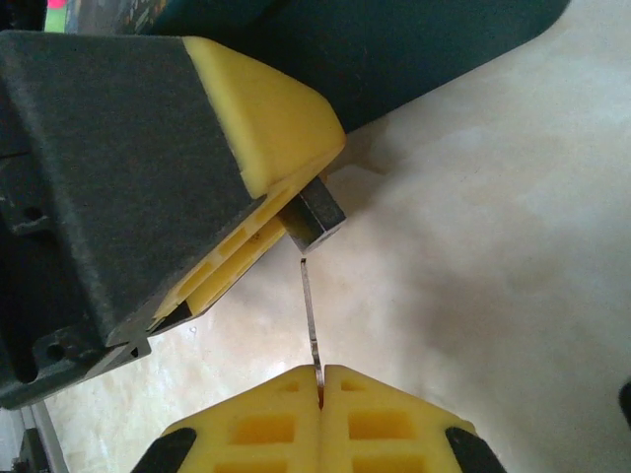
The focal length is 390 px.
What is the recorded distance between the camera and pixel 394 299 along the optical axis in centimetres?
12.0

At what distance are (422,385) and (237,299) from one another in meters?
0.097

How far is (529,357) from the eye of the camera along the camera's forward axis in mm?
92

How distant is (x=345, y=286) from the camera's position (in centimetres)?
13.5

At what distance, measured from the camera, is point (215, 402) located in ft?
0.596

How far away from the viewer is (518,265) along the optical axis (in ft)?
0.316

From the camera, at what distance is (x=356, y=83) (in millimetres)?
113

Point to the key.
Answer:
(310, 311)

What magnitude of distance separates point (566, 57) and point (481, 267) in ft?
0.183

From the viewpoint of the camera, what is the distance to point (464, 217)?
0.108 meters

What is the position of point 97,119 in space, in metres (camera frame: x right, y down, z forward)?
(-0.037, -0.021, 0.066)

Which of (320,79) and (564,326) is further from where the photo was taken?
(320,79)

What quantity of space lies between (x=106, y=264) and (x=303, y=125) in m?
0.053

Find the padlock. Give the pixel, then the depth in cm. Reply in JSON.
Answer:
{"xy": [317, 216], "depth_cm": 10.2}

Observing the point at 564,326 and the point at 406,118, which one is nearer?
the point at 564,326

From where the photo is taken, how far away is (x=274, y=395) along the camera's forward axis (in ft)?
0.247

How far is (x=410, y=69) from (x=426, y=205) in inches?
1.54

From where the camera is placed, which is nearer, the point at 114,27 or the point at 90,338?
the point at 90,338

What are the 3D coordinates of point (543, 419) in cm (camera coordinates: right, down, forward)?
(5.2, 4.1, 8.8)
